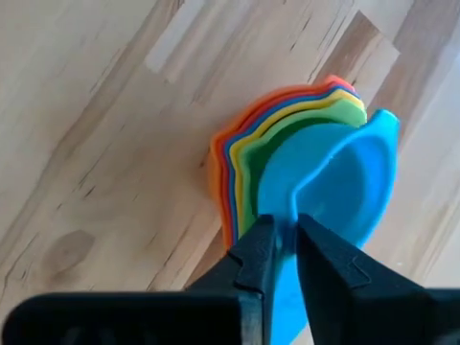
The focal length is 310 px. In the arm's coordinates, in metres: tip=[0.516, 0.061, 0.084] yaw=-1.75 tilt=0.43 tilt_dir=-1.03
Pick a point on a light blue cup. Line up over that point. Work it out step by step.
Light blue cup: at (337, 187)
Where the gripper would land: (229, 193)
Gap right in the picture ≈ 0.033 m
Gap up in the picture ≈ 0.010 m
Picture right, in the arm's axes = (cos(yaw), sin(yaw)) = (cos(-1.75), sin(-1.75)) = (-0.178, -0.984)
Picture up, in the arm's axes = (-sin(yaw), cos(yaw)) = (0.984, -0.178)
Move = gap right × picture right + gap up × picture up = 0.033 × (-0.178, -0.984) + 0.010 × (0.984, -0.178) = (0.004, -0.034) m
Target = tip + move = (0.516, 0.061) + (0.004, -0.034) = (0.520, 0.027) m
Length of the move = √(0.004² + (-0.034)²) = 0.034 m
Lined up already (within 0.02 m)? 0.034 ≥ 0.02, so no
